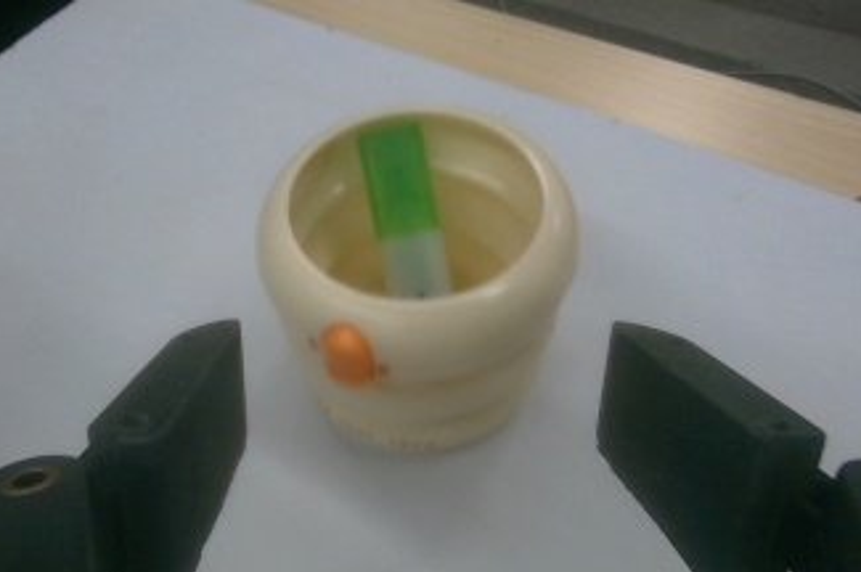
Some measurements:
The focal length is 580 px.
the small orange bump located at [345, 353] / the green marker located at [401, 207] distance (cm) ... 5.6
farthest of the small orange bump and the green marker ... green marker
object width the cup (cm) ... 9.2
